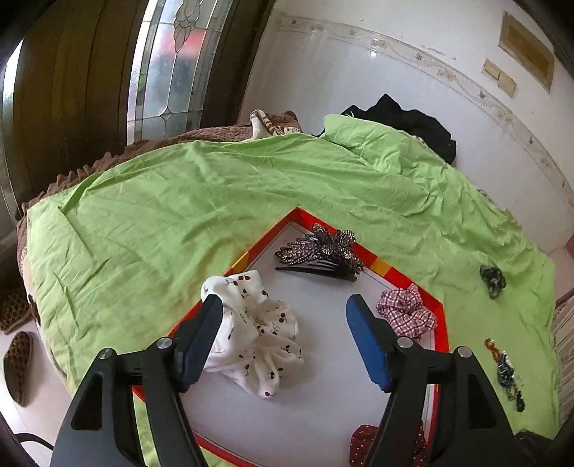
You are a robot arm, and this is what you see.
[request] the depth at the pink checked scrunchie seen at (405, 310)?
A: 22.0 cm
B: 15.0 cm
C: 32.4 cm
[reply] A
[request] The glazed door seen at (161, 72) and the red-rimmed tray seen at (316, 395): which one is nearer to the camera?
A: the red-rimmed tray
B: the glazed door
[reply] A
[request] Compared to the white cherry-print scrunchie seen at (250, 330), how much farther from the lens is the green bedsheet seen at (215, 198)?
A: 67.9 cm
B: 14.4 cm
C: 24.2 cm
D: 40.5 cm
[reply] B
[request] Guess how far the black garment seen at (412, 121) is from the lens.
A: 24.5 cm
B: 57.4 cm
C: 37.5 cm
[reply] B
